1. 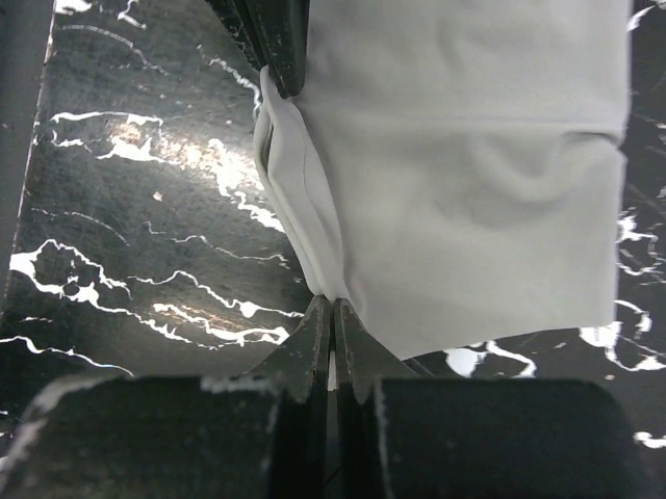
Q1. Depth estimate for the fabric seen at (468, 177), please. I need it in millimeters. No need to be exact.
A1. I'd say 161 mm.

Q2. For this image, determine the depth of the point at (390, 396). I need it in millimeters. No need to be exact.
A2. Depth: 33 mm.

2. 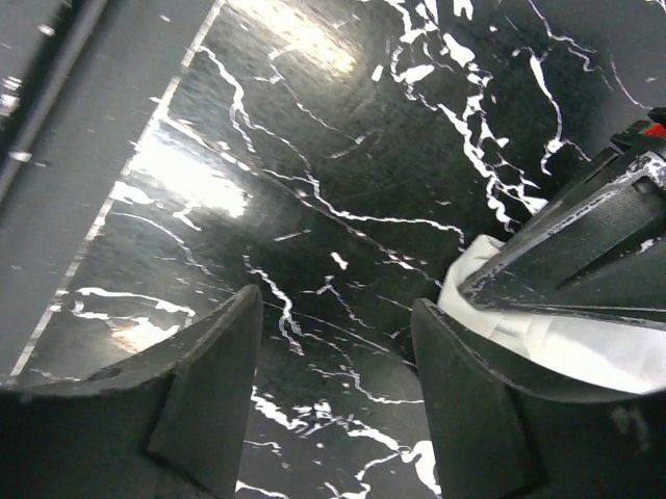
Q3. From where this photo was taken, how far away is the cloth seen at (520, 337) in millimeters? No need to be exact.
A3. About 182 mm.

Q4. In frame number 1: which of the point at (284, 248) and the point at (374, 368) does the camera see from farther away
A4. Looks like the point at (284, 248).

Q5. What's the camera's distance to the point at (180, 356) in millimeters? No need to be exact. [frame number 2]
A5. 87 mm or so.

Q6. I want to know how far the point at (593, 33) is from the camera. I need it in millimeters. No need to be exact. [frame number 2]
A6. It's 175 mm away.

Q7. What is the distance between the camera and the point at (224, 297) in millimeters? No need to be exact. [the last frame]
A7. About 169 mm.

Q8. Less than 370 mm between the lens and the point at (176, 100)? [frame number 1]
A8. yep

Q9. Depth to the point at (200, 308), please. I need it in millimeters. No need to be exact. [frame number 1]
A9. Estimated at 176 mm.

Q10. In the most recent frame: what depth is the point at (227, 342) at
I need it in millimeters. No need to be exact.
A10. Somewhere near 103 mm.

